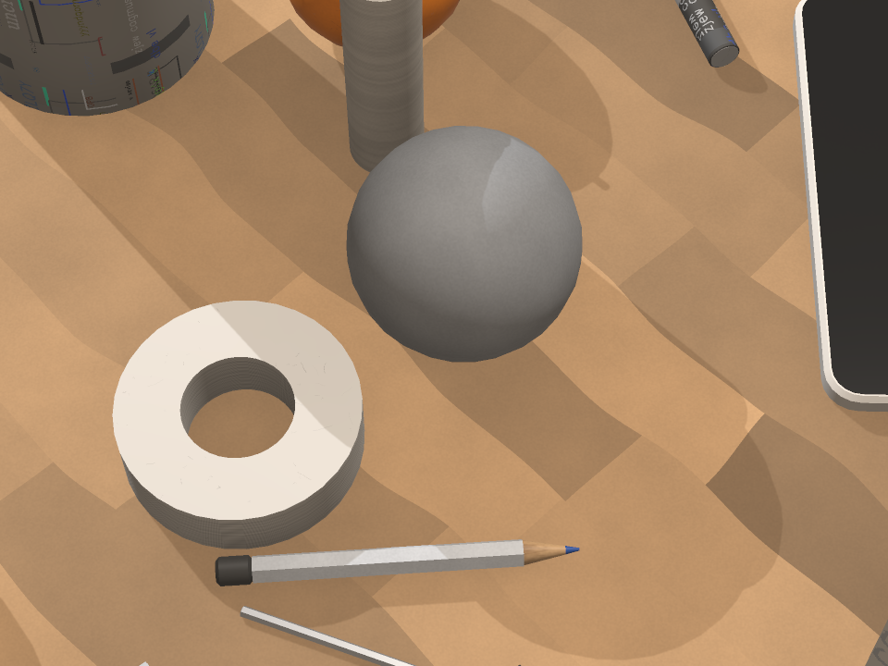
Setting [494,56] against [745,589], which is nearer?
[745,589]

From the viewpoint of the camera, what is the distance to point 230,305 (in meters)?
0.576

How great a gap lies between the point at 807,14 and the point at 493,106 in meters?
0.105

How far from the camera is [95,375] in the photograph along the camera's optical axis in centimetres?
58.6

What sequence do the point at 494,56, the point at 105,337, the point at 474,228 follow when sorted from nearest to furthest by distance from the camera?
1. the point at 474,228
2. the point at 105,337
3. the point at 494,56

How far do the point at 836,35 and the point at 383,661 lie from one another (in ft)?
0.826

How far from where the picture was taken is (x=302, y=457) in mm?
551

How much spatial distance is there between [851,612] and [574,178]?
16.0 cm

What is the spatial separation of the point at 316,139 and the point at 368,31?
0.239 ft

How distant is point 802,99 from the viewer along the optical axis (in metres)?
0.628

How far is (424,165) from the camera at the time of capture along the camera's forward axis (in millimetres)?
545

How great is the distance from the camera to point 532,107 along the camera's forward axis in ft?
2.084

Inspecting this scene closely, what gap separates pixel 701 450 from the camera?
57.4cm

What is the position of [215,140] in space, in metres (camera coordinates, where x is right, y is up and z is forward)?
(-0.072, 0.060, 0.629)

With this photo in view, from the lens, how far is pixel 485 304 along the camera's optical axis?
0.541 m

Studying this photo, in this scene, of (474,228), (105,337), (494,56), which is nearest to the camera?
(474,228)

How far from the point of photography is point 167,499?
1.787 feet

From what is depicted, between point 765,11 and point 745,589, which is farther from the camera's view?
point 765,11

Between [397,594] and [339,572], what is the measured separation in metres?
0.017

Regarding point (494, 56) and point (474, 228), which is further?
point (494, 56)

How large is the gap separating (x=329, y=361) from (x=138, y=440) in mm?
58

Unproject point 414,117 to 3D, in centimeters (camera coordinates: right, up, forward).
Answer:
(-0.9, 6.5, 60.3)

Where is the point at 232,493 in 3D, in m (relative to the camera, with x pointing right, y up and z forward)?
(-0.057, -0.043, 0.546)
